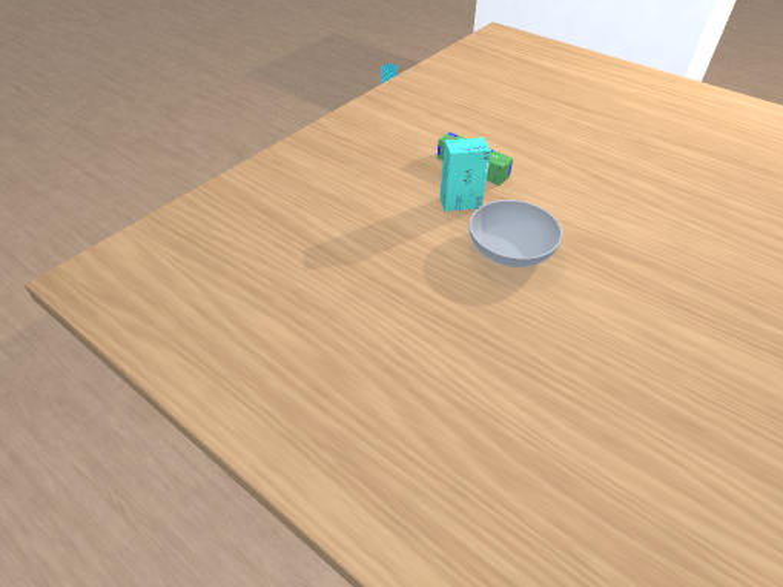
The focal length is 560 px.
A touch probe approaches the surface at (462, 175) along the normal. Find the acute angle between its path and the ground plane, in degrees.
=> 0
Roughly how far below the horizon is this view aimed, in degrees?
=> 46
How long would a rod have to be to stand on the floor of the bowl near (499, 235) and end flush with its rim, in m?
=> 0.03
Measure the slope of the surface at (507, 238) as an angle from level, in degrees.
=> 0
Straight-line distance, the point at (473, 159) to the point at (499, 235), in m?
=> 0.11
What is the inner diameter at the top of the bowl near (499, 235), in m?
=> 0.12
